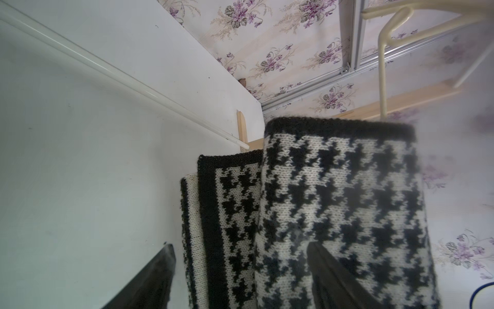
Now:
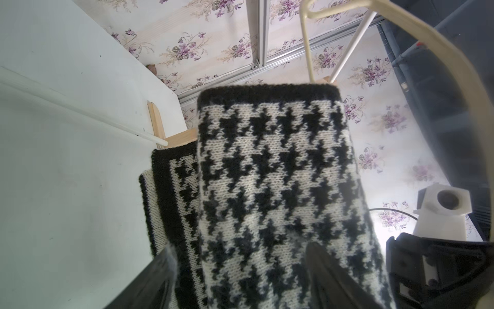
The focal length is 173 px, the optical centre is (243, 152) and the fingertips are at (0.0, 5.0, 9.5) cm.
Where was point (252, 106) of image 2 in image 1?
[322, 139]
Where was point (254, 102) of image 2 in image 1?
[324, 135]
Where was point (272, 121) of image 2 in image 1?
[341, 156]
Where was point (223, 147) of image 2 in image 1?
[290, 174]
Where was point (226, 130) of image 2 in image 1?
[294, 159]
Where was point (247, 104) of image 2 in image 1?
[318, 136]
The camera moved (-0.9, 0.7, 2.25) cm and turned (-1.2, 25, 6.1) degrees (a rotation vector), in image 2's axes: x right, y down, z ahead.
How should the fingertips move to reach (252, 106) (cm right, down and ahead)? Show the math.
Match in image 1: (322, 139)
Lens distortion: small, but non-square pixels can throw off triangulation
Depth by eye ≈ 11.2 cm
Right of the camera ≈ 0.5 cm
Down from the camera ≈ -2.8 cm
From the fingertips = (right, down, depth) − fingertips = (0.5, -2.8, 11.2) − (0.0, 5.0, 9.5) = (0.5, -7.8, 1.7) cm
Between the fingers? no
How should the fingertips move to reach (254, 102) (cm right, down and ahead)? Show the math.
Match in image 1: (324, 135)
Lens distortion: small, but non-square pixels can throw off triangulation
Depth by eye ≈ 11.3 cm
Right of the camera ≈ 0.7 cm
Down from the camera ≈ -3.1 cm
From the fingertips = (right, down, depth) − fingertips = (0.7, -3.1, 11.3) − (0.0, 5.0, 9.5) = (0.7, -8.1, 1.8) cm
Between the fingers? no
